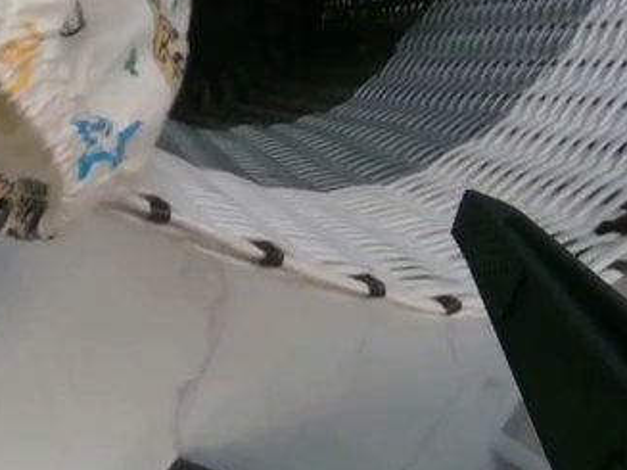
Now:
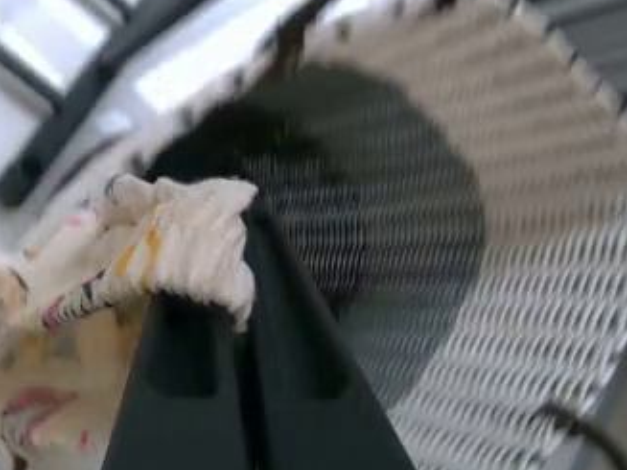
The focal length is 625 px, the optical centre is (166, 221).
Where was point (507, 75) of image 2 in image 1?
out of view
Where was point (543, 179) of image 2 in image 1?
out of view
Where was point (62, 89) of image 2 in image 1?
out of view
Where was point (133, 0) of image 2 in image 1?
out of view
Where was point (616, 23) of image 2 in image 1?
out of view
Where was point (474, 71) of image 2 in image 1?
out of view
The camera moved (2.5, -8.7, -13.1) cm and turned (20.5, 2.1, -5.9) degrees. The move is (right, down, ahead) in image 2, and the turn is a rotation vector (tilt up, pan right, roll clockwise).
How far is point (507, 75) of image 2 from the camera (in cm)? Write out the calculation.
Match in image 1: out of view, so can't triangulate
Depth by eye ≈ 51.6 cm
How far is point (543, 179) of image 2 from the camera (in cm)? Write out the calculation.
Match in image 1: out of view, so can't triangulate
Depth by eye ≈ 58.6 cm
